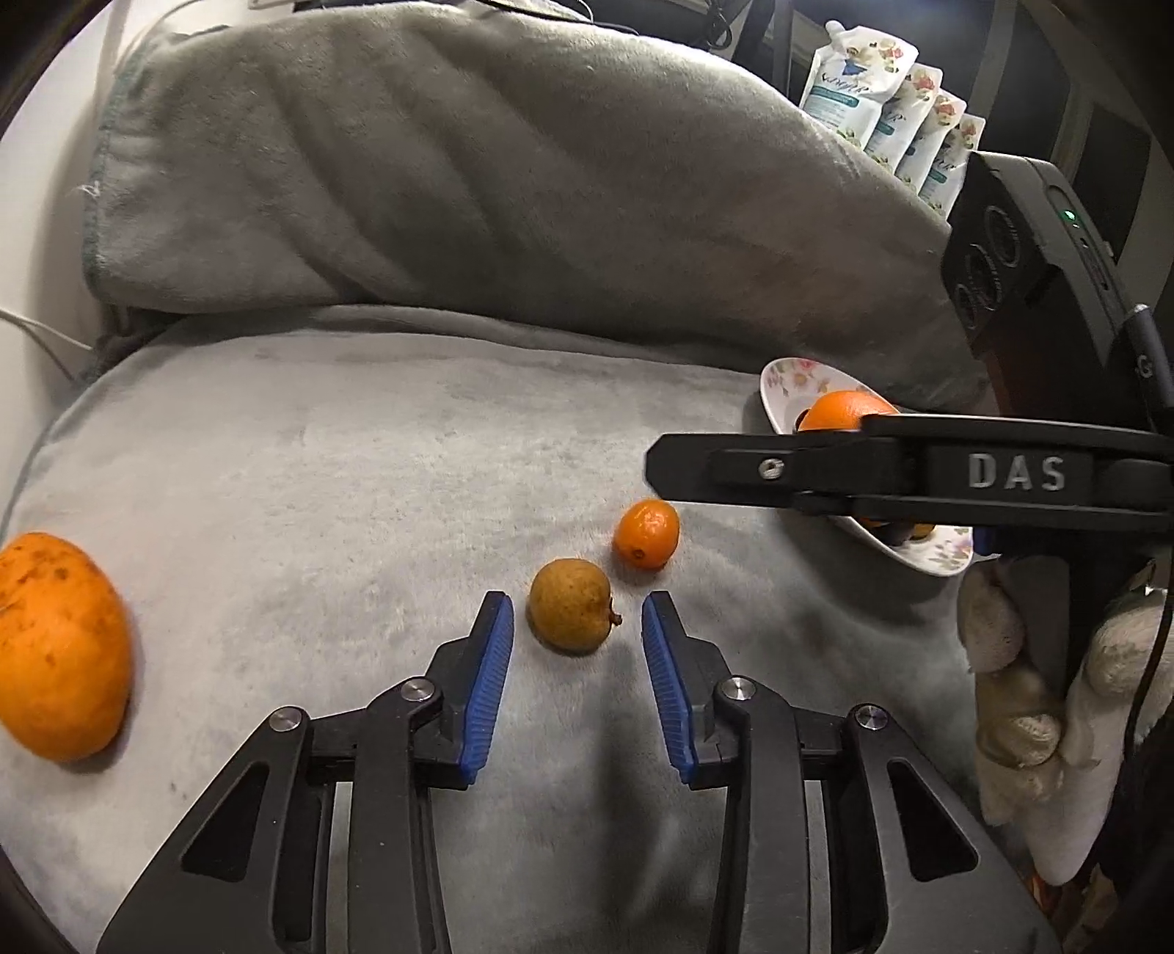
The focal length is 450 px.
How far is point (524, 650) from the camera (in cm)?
13.7
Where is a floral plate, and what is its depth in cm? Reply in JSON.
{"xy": [792, 382], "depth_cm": 26.9}
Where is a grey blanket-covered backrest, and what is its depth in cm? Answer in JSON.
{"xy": [580, 177], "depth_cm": 18.5}
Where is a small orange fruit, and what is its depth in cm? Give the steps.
Position in the image: (646, 538)
Edge pixels: (620, 519), (676, 547)
Apparent size = sqrt((676 - 620)^2 + (547 - 519)^2) = 63 px
Physical size: about 2.4 cm
Distance from the camera = focal length * physical size / apparent size = 450 * 2.4 / 63 = 17.1 cm
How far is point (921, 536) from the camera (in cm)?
21.9
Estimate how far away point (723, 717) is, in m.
0.072
